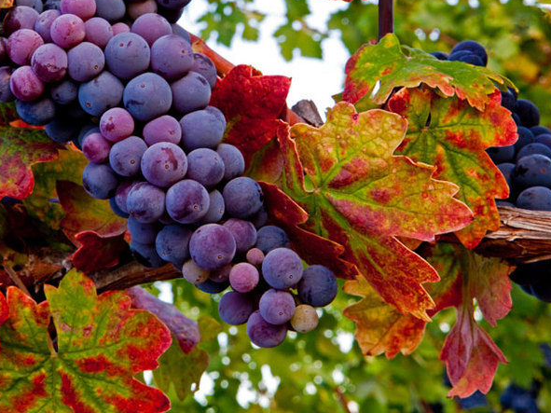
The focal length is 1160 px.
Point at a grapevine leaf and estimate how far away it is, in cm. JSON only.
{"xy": [371, 199], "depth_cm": 36.1}
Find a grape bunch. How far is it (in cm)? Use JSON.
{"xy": [541, 187], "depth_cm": 42.1}
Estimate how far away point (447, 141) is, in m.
0.40
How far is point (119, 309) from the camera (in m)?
0.37
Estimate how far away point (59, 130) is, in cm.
36.8
